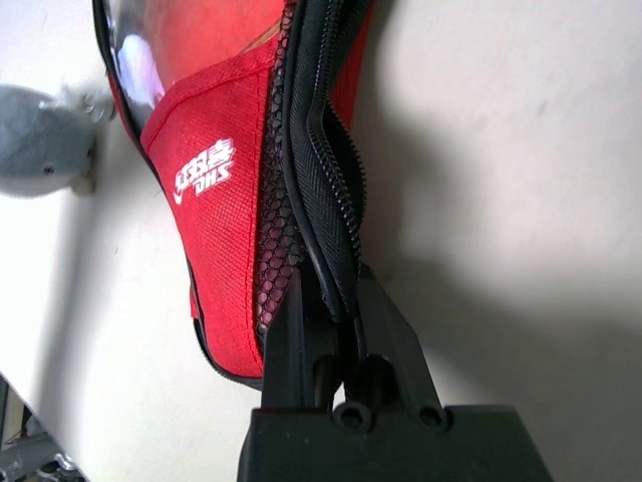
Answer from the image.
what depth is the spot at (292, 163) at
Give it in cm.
11.6
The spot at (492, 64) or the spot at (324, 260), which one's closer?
spot at (324, 260)
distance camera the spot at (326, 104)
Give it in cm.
12.2
